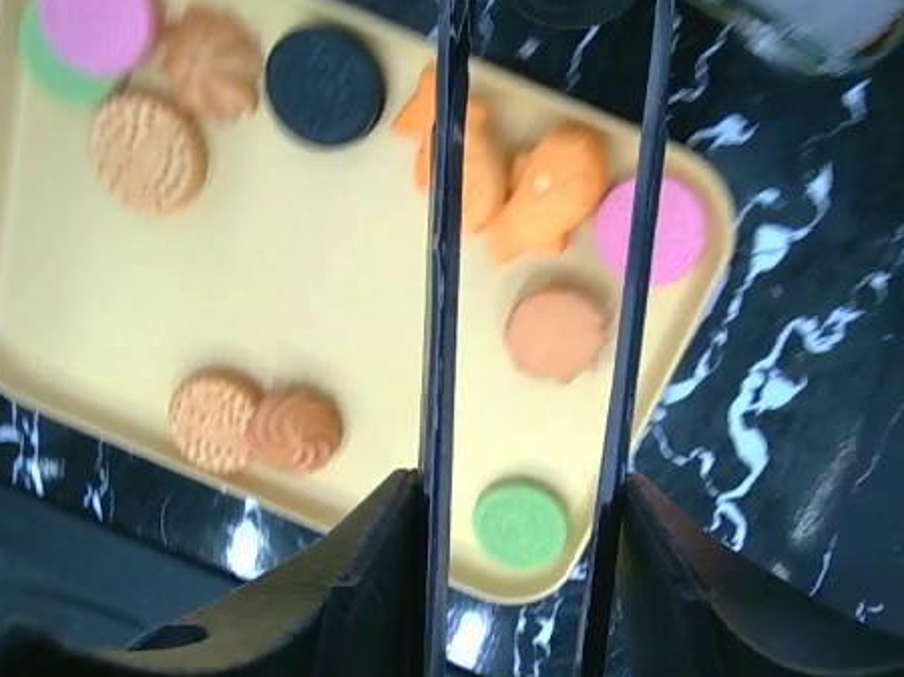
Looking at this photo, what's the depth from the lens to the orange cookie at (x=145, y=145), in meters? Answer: 0.321
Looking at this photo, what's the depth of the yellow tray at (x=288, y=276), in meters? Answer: 0.344
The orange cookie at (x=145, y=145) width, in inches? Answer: 2.0
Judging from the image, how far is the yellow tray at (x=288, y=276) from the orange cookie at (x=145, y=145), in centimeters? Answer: 7.6
